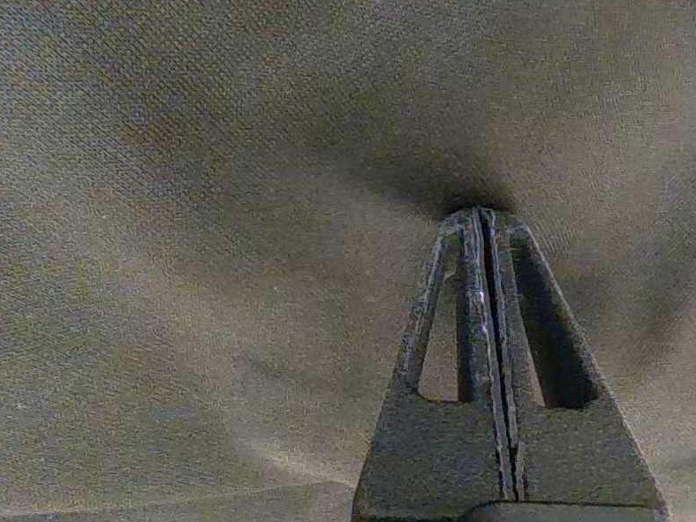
| nearest to cam (the spot at <351, 250>|the spot at <321, 464>) | the spot at <351, 250> |
| measured distance the spot at <354, 322> to the spot at <187, 246> | 47 millimeters |
| camera range to the spot at <354, 322> | 153 millimeters |
| the spot at <284, 508> camera distance | 191 millimeters |
| depth to the spot at <490, 467> | 74 millimeters |
